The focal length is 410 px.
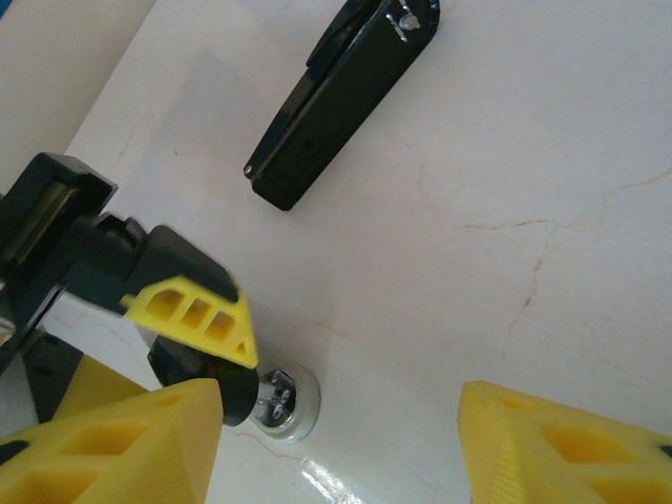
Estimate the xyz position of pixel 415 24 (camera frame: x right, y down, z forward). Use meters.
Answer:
(0.047, -0.132, 0.238)

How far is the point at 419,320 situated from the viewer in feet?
0.607

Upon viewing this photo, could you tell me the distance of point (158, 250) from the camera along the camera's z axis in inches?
5.17

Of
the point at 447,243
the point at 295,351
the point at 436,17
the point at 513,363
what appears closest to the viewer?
the point at 513,363

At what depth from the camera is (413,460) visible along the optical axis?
0.164m

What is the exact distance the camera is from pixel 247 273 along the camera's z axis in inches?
10.42

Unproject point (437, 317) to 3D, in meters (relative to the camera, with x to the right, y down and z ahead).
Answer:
(0.045, 0.029, 0.181)

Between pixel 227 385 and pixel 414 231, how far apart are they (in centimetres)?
11.1

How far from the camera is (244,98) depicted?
0.352 meters

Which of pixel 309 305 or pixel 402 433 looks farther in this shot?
pixel 309 305

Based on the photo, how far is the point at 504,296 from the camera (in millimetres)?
168

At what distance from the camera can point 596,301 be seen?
0.148m

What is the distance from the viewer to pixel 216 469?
0.219 m

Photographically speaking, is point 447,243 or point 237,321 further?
point 447,243

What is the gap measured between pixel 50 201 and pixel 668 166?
20.9 centimetres

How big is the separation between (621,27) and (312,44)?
0.691ft

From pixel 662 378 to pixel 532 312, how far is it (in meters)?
0.043
